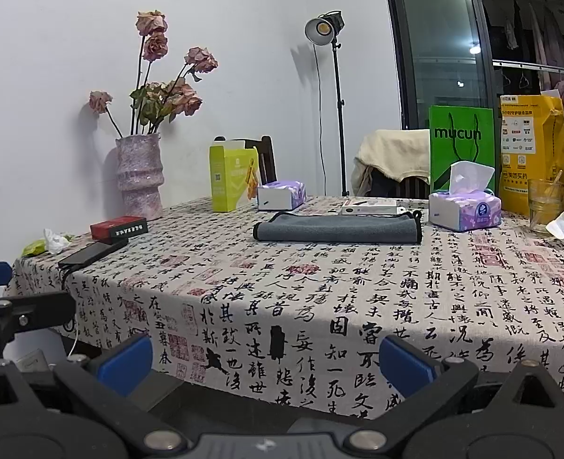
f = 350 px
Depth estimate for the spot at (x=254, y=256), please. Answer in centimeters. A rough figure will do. 54 centimeters.
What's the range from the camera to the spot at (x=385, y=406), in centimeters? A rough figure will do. 32 centimeters.
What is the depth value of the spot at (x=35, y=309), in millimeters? 142 millimeters.
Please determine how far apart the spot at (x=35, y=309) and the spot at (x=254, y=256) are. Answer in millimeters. 410 millimeters.
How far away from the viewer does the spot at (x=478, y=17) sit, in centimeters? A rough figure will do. 178 centimeters.
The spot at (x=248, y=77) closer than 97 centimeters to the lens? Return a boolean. False
